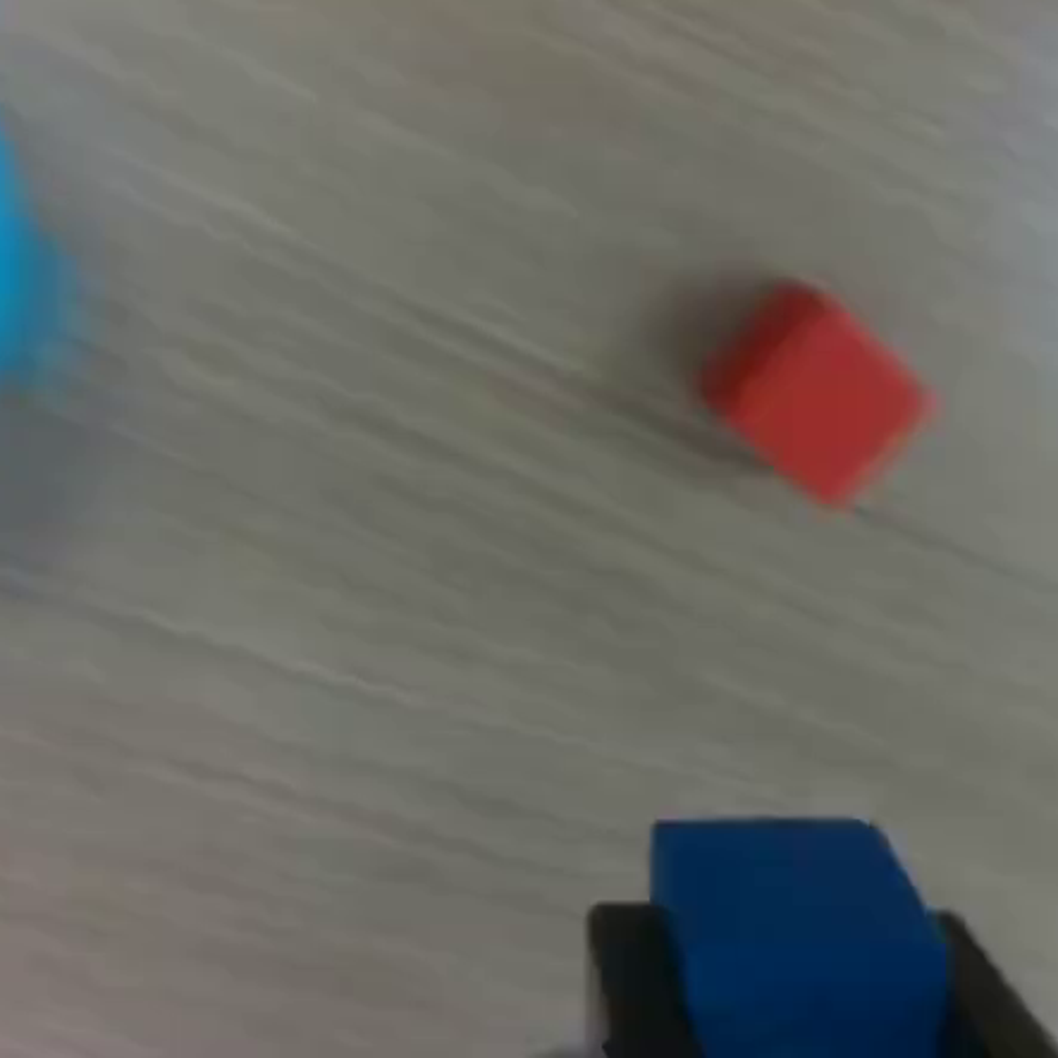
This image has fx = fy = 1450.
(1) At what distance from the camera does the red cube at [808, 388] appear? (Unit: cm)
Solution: about 23.2 cm
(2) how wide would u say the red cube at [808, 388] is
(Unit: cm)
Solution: about 3.2 cm
